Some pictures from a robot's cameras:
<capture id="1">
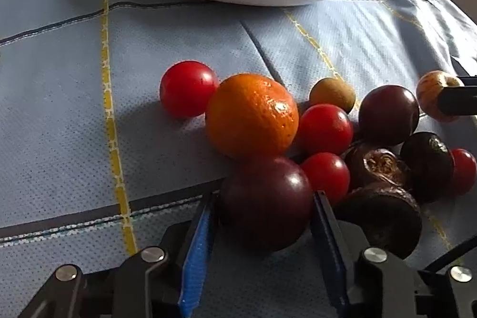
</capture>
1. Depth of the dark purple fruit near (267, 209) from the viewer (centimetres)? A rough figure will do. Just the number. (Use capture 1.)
10
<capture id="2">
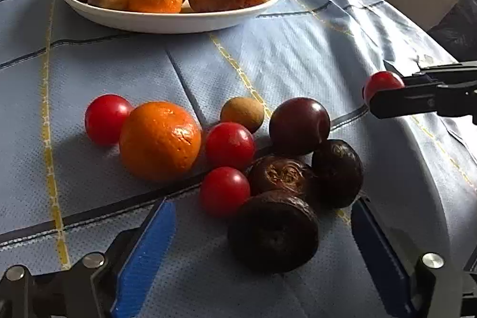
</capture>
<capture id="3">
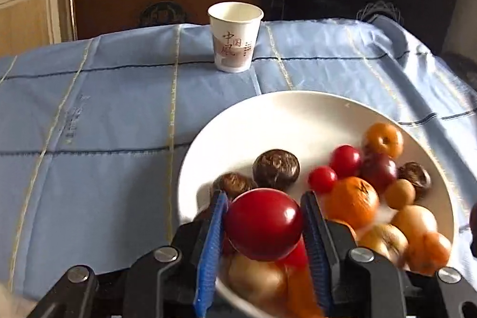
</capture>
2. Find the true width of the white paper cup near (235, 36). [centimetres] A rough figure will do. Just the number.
6
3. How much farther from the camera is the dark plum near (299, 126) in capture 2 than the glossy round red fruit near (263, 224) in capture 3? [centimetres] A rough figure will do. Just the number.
7
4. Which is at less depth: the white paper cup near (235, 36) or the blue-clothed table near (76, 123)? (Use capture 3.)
blue-clothed table
